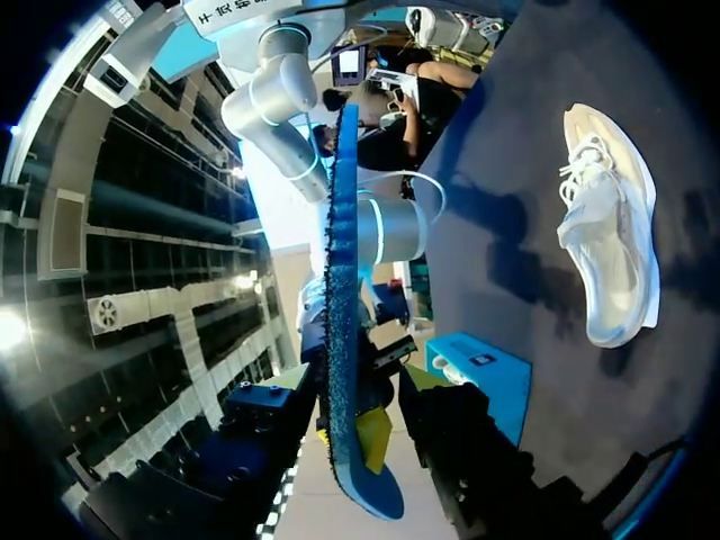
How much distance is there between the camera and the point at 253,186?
5.586ft

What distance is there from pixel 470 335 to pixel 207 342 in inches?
219.14

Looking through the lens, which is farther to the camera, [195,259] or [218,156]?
[218,156]

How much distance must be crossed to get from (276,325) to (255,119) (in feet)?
23.56

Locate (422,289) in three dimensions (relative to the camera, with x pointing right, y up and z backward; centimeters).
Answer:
(52.8, -11.4, -188.8)

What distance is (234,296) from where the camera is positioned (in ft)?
18.91

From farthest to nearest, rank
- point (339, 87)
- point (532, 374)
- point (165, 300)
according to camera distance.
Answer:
1. point (165, 300)
2. point (339, 87)
3. point (532, 374)

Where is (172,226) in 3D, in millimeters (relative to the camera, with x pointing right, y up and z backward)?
(-3934, 1043, -3863)

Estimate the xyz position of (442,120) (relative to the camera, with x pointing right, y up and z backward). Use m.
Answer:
(0.472, 0.858, -1.055)

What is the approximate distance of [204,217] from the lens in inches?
188.10

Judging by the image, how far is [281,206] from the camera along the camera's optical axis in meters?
1.87

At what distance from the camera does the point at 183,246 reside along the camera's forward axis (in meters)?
4.19

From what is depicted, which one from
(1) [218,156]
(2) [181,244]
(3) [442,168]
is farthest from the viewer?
(1) [218,156]

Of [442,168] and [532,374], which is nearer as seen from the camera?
[532,374]

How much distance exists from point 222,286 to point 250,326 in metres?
1.51

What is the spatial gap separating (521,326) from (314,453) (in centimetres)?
238.2

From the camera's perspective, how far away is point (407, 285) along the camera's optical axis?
6.033ft

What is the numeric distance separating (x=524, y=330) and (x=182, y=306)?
5419 millimetres

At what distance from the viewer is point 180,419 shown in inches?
120.42

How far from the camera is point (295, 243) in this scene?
2157 millimetres

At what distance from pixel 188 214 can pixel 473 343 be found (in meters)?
5.77

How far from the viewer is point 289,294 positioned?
2.46 metres

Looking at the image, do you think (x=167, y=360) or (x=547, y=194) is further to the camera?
(x=167, y=360)
